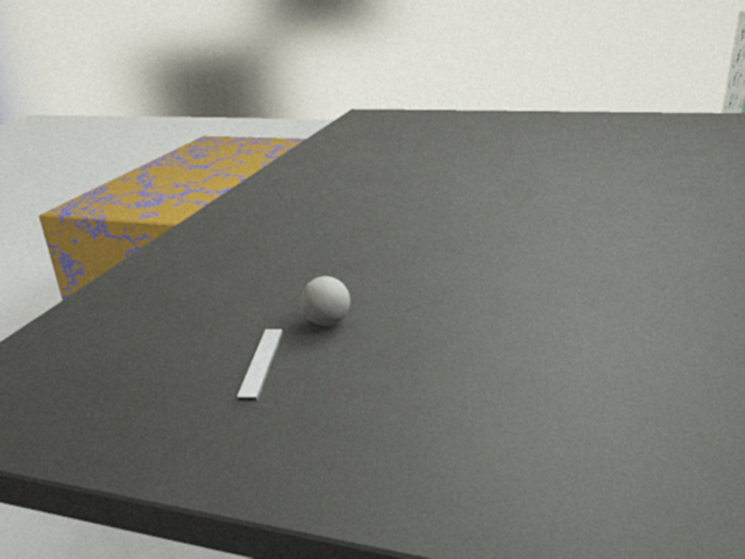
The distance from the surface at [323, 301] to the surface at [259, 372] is 83mm.
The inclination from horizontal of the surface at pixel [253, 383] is 1°.
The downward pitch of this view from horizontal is 26°.
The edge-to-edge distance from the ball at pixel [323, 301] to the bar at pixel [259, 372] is 23mm.
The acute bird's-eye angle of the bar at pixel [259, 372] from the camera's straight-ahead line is 5°.
